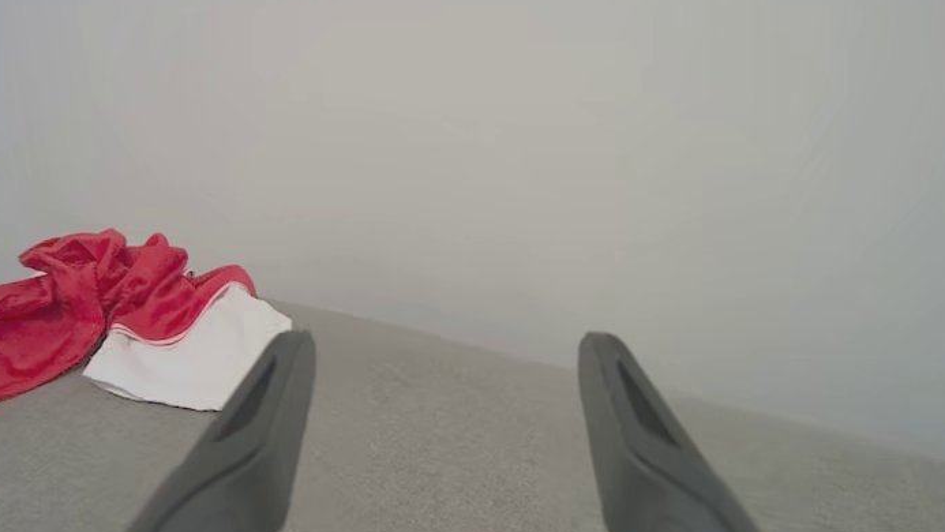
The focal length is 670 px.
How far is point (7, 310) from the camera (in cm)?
47.8
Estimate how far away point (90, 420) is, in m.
0.414
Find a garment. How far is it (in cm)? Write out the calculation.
Position in the image: (183, 373)
Endpoints: (138, 400), (237, 284)
Size in the image = sqrt((237 - 138)^2 + (400 - 284)^2) = 153 px
True size ≈ 9.8 cm
Depth = focal length * true size / size in the image = 670 * 9.8 / 153 = 42.9 cm
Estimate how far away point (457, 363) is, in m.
0.483
